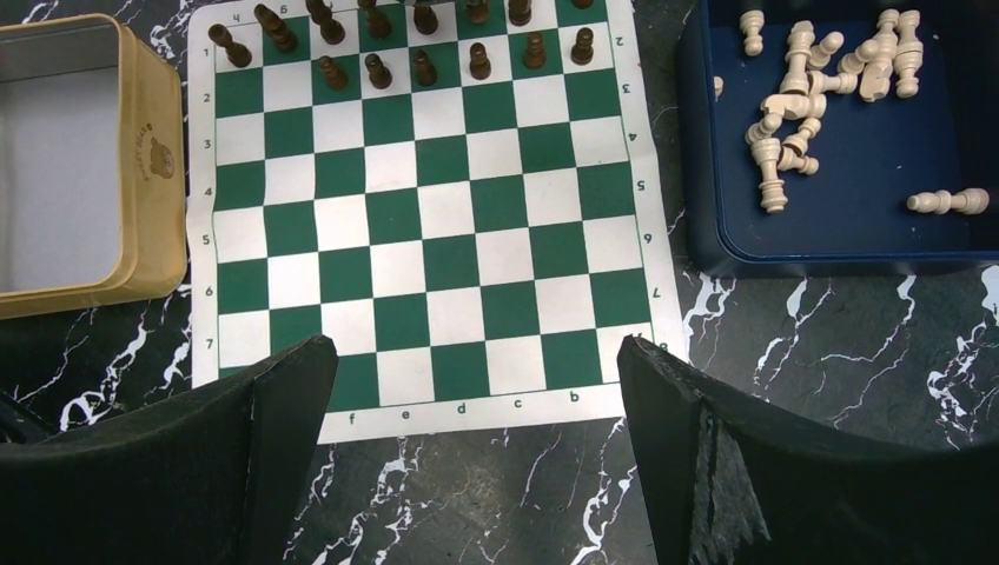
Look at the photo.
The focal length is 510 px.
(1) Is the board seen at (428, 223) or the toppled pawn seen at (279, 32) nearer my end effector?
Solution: the board
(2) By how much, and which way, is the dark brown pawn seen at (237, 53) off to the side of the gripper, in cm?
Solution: left: 18.1 centimeters
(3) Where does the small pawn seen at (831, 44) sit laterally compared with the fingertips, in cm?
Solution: right: 22.9 centimeters
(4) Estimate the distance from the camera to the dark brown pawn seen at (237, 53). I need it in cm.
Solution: 37.0 centimeters
